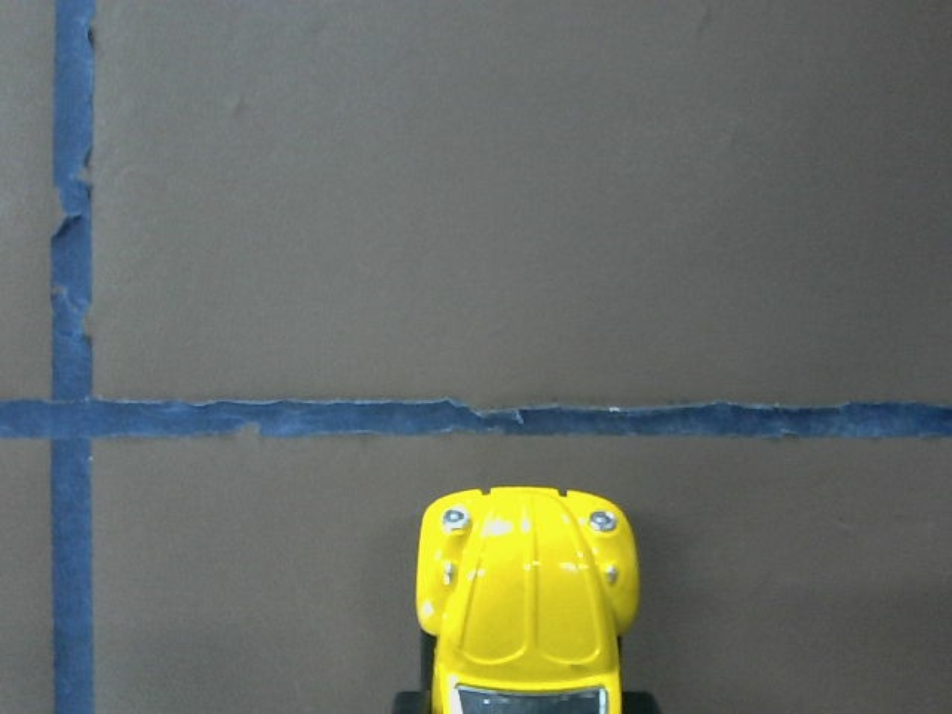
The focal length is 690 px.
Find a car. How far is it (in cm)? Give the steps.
Location: (527, 568)
Edges: (417, 600), (637, 600)
Apparent span = 637 - 417 = 220 px
Physical span ≈ 5.0 cm
Depth = focal length · physical span / apparent span = 690 · 5.0 / 220 = 15.7 cm
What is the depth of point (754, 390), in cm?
19.0
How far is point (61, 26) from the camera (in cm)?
17.9
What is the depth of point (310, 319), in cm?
18.3
